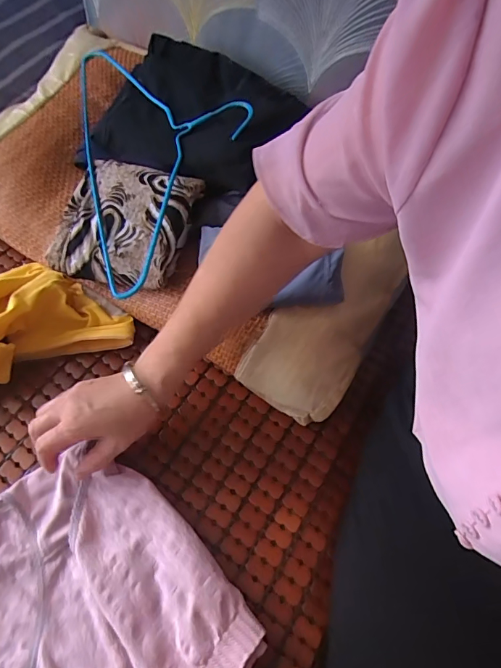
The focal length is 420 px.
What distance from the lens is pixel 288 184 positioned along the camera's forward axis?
32.3cm

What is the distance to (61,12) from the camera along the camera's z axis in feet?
2.205

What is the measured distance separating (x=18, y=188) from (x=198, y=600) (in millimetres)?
528

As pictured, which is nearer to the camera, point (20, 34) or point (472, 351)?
point (472, 351)

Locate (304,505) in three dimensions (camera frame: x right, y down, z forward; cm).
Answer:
(5.5, 17.5, 42.9)

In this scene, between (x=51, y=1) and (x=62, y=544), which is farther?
(x=51, y=1)

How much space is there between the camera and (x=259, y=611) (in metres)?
0.375

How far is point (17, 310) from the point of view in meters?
0.474

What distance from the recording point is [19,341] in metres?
0.496

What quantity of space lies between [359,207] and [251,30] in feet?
1.382

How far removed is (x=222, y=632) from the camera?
0.348 m

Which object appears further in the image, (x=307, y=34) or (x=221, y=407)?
(x=307, y=34)

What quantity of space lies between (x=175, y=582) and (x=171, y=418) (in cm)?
16.3

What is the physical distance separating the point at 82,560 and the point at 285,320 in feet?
0.990

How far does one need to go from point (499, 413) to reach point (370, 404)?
250mm

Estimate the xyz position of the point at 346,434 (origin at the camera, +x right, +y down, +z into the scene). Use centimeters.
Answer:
(10.7, 11.3, 47.3)

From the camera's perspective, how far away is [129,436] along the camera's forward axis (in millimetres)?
385

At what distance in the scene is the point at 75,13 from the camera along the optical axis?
69.0cm

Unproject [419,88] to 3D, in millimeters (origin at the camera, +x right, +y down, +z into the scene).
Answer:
(81, -118, 206)

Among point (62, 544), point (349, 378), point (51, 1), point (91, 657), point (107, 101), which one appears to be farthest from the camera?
point (51, 1)

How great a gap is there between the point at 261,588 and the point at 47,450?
0.232 m

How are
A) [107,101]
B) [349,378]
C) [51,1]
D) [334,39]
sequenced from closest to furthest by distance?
[349,378] → [334,39] → [107,101] → [51,1]

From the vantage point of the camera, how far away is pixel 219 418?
1.555 feet
